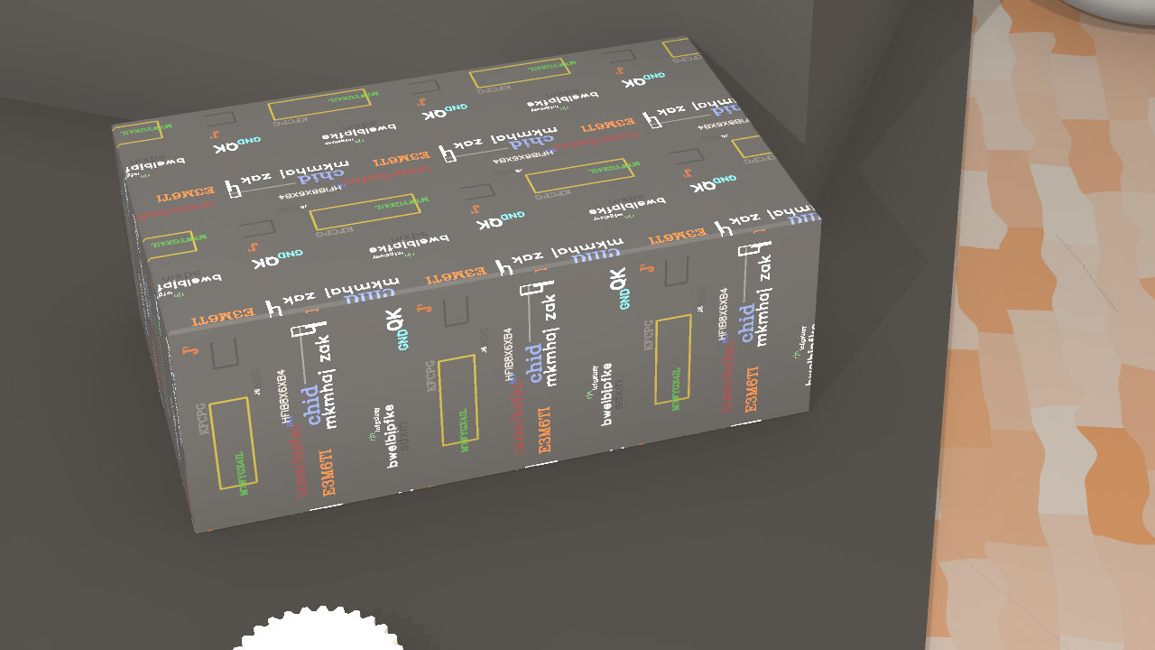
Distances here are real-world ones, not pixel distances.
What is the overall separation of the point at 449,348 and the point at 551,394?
0.107ft

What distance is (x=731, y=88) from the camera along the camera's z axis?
644 millimetres

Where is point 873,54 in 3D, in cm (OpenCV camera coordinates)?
(9.8, -8.9, 73.5)

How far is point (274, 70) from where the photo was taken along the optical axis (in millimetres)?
695

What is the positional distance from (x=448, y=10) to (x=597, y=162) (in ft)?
0.342

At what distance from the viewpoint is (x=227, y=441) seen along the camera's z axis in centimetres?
54.4

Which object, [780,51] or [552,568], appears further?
[780,51]

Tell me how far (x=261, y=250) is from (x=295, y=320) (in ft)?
0.092

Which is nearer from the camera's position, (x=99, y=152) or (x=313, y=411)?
(x=313, y=411)

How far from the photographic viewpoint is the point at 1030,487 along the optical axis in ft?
1.882

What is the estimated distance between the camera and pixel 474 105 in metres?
0.606

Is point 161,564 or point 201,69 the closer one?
point 161,564

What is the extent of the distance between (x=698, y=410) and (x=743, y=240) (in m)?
0.052

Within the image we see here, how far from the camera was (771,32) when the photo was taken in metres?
0.630

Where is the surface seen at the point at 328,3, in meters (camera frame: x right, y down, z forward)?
(-0.076, -0.098, 0.674)

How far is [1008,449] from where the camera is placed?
58.7 centimetres

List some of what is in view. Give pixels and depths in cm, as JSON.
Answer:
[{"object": "box", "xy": [463, 276], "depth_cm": 53.9}]

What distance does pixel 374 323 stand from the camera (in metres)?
0.537
